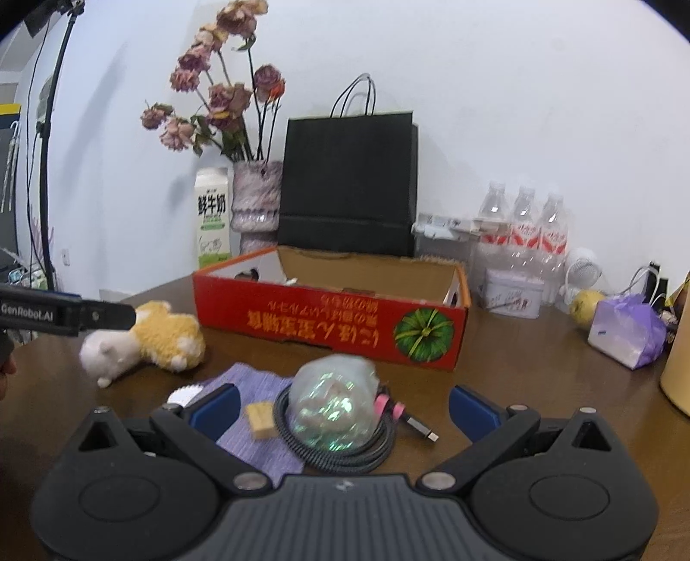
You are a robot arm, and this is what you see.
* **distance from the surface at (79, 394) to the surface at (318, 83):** 0.72m
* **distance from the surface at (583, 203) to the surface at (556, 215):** 0.09m
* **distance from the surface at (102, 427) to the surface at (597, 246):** 0.76m
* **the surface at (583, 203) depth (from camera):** 0.49m
